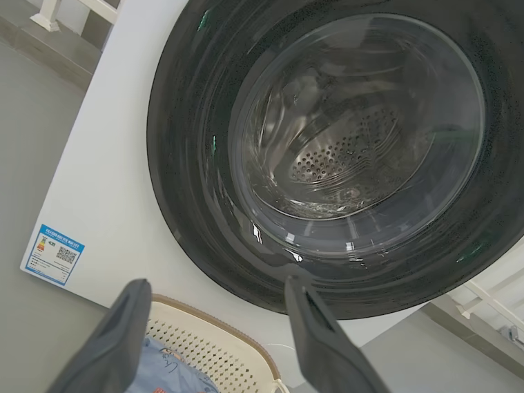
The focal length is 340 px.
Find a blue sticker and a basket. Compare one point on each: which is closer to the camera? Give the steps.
Blue sticker: pixel (51, 262), depth ≈ 52.5 cm
Basket: pixel (217, 349), depth ≈ 58.7 cm
Comparison: 52.5 < 58.7
Closer to the camera: blue sticker
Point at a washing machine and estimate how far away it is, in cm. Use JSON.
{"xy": [330, 133], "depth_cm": 43.8}
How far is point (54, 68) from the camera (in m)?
1.02
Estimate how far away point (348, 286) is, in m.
0.48
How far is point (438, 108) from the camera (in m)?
0.39
